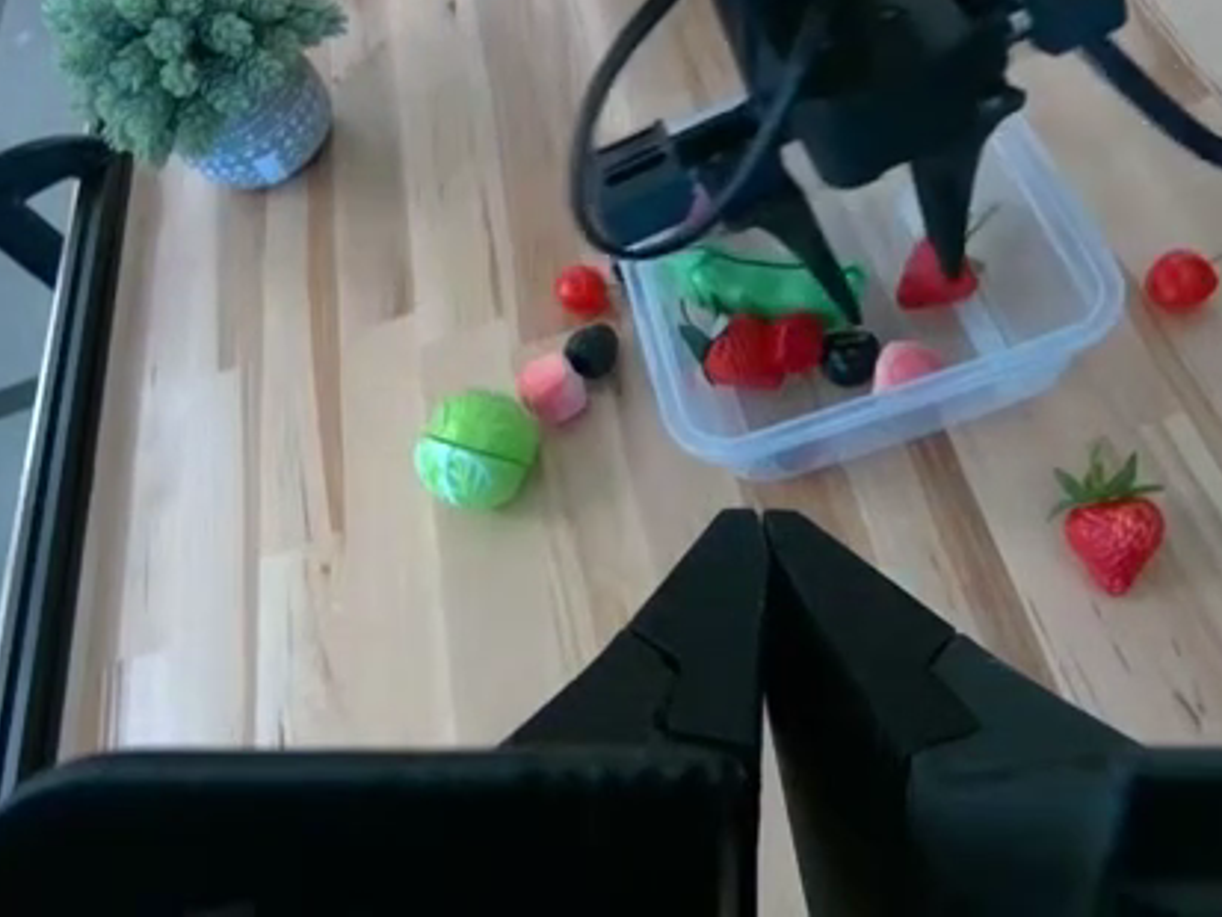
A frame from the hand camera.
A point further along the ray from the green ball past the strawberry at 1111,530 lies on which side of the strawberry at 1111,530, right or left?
Right
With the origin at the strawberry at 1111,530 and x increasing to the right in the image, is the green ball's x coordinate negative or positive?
Negative
